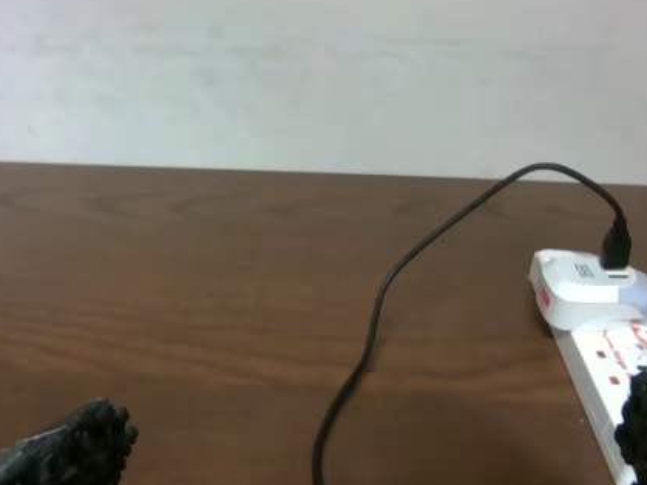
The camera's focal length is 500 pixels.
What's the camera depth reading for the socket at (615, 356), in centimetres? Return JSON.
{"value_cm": 29.7}
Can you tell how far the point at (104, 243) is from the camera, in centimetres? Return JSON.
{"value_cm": 49.1}
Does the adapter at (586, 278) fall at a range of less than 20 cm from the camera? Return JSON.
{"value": false}
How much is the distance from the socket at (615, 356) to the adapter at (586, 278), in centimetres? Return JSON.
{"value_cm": 5.2}
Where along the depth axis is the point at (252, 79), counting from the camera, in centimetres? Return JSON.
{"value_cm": 58.9}
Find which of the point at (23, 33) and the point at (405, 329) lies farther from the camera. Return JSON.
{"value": "point at (23, 33)"}
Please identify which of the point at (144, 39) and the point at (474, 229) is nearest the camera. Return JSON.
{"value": "point at (474, 229)"}
